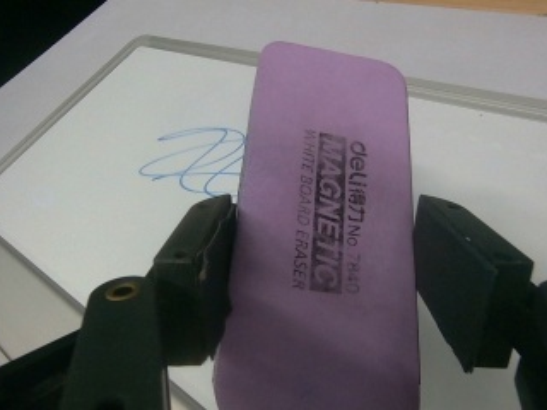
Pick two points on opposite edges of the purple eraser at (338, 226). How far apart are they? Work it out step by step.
True size ~ 4.4 cm
Edge pixels: (238, 226), (411, 226)
Size in pixels = 411 - 238 = 173 px
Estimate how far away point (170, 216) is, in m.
0.259
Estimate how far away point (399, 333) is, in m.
0.085
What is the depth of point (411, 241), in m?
0.094
